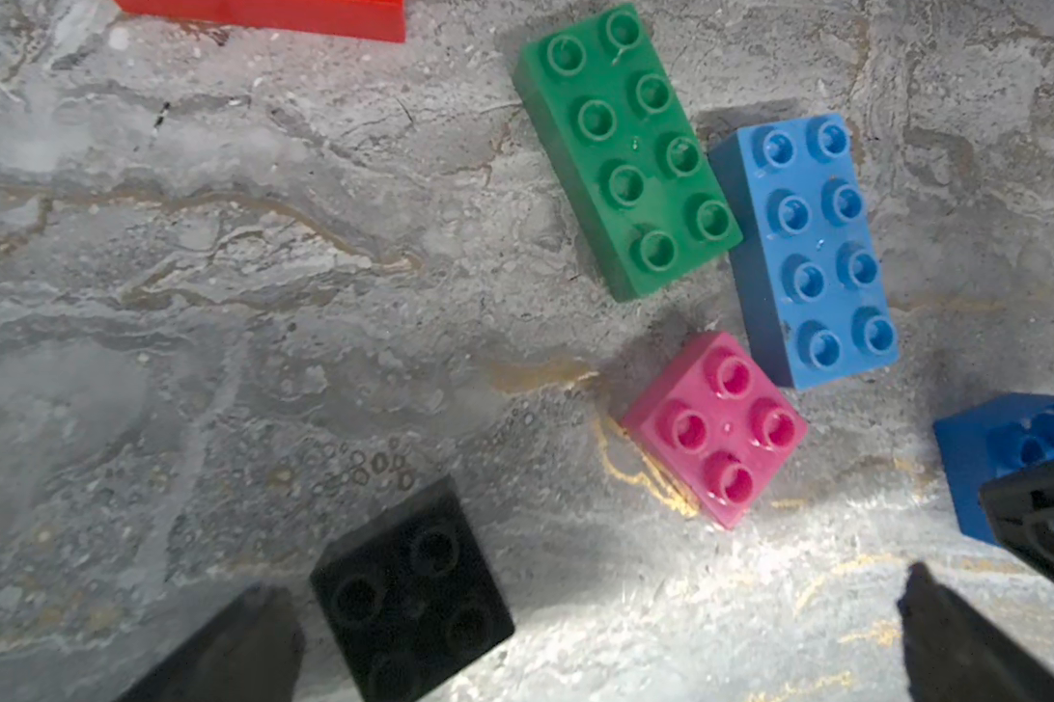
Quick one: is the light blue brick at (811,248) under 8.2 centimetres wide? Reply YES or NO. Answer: YES
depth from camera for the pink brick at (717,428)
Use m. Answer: 0.153 metres
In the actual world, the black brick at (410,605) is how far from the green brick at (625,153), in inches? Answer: 4.0 inches
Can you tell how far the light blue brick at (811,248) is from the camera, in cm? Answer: 16.7 centimetres
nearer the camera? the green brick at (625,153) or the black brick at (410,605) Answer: the black brick
